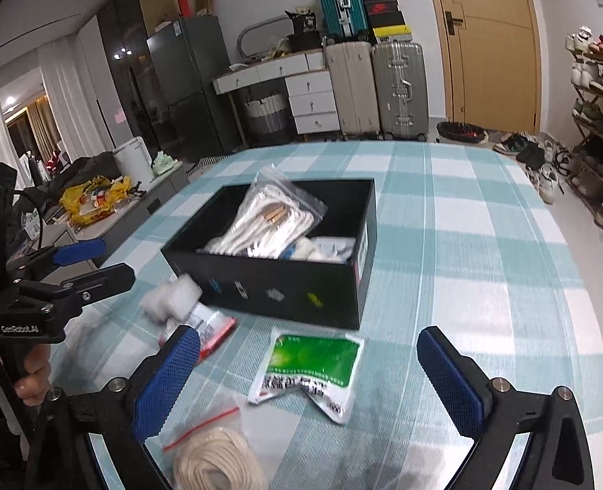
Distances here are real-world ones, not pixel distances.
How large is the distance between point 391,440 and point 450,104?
8.087 feet

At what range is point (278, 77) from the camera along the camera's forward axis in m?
1.727

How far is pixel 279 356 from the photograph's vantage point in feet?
0.638

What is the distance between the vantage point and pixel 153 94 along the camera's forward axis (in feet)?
7.363

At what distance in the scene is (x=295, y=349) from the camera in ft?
0.641

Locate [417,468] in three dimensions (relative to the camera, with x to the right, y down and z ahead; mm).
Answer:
(73, 141, 111)

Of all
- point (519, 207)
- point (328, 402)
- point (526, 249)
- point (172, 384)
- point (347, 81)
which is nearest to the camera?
point (172, 384)

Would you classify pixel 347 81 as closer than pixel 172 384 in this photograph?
No

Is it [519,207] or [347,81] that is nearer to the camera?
[519,207]

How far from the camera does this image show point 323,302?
198 mm

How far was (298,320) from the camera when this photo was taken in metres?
0.227

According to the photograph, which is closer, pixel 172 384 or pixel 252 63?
pixel 172 384

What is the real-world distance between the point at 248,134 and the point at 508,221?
7.790ft

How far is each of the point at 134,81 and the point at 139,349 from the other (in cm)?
329.4

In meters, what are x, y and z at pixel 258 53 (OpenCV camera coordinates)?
(-0.407, -1.755, 1.939)

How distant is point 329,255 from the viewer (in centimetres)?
27.1

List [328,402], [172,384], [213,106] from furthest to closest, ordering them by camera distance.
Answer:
[213,106] > [328,402] > [172,384]

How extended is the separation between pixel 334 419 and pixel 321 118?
2.008m

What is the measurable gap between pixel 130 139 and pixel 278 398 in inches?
145.31

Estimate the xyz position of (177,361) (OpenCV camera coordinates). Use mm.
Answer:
(-47, 43, 84)

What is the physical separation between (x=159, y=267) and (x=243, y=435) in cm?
26.6

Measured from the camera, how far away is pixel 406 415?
14.4 centimetres

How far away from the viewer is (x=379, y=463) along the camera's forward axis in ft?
0.397
